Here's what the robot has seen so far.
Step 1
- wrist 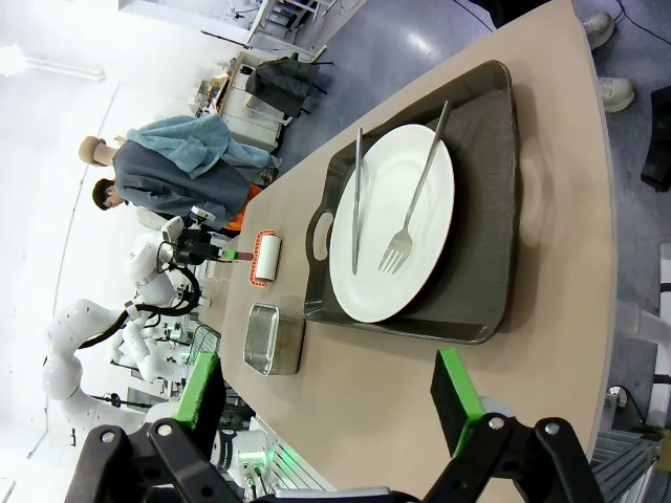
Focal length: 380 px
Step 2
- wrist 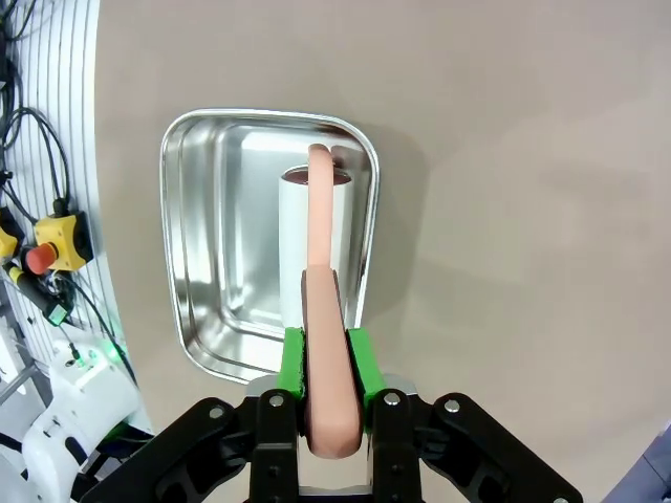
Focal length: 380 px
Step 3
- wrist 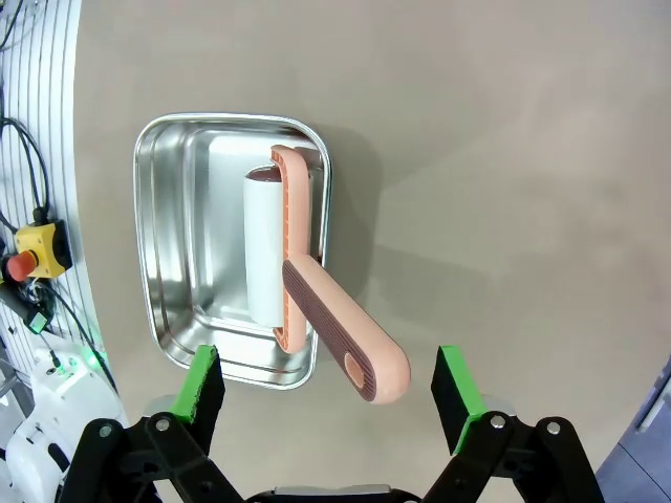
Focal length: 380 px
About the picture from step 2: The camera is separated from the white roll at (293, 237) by 21 cm.
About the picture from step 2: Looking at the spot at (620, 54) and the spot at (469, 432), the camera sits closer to the spot at (469, 432).
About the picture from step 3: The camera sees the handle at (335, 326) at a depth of 16 cm.
